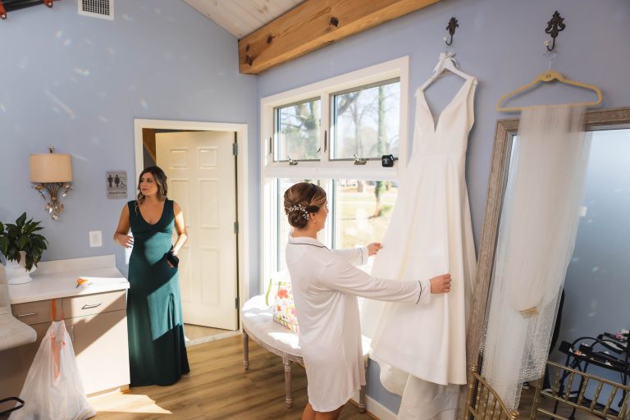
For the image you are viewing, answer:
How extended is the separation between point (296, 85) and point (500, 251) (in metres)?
2.11

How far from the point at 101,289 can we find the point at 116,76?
1.59 metres

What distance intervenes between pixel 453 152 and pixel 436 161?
0.09 m

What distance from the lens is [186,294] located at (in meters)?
4.18

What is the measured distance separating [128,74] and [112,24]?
37 centimetres

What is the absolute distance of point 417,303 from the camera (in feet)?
6.22

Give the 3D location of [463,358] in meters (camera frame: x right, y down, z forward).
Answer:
(0.68, 0.68, 1.94)

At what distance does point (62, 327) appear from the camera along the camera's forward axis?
2.58m

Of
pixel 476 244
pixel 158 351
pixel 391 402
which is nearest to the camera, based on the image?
pixel 476 244

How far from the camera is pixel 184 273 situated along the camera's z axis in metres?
4.16

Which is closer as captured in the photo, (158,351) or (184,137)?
(158,351)

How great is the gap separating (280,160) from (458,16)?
6.64 ft

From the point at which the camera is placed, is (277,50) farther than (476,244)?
Yes

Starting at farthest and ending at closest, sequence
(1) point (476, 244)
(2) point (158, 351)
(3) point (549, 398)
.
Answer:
(2) point (158, 351) > (1) point (476, 244) > (3) point (549, 398)

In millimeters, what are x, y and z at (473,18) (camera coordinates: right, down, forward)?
(744, -897, 1987)

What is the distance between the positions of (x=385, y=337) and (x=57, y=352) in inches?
76.4

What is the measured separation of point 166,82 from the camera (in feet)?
11.2

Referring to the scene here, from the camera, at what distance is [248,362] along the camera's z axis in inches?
133

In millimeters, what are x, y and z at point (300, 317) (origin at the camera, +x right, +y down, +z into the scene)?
(-69, 513, 2031)

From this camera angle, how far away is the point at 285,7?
3.01 meters

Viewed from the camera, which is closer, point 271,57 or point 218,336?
point 271,57

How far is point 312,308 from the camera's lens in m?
1.95

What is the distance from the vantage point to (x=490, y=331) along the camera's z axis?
1.83 m
